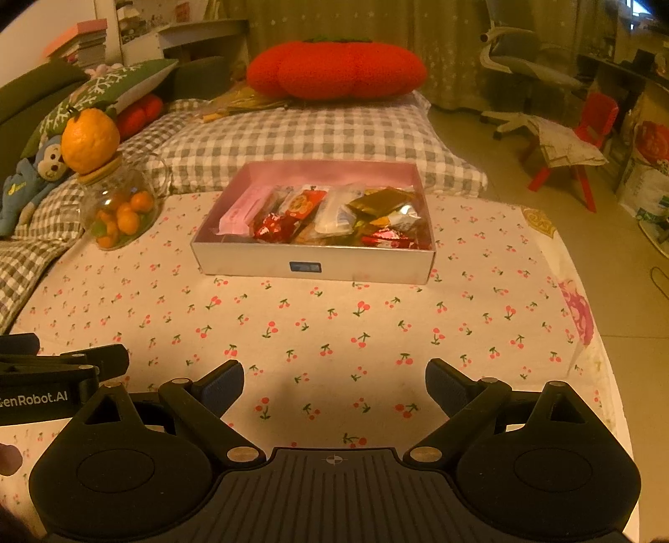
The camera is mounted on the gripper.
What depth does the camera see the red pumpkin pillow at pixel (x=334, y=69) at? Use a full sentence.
From the viewpoint of this photo, the red pumpkin pillow at pixel (x=334, y=69) is 0.438 metres away.
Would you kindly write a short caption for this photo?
A robot gripper faces a table with an open box of wrapped items and a glass jar on a patterned cloth.
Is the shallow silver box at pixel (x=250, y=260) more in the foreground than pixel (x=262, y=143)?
yes
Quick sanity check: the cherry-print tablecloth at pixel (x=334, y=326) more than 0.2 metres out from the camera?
yes
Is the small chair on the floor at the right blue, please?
No, the small chair is red.
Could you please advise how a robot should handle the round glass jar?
Grip gently and keep it upright.
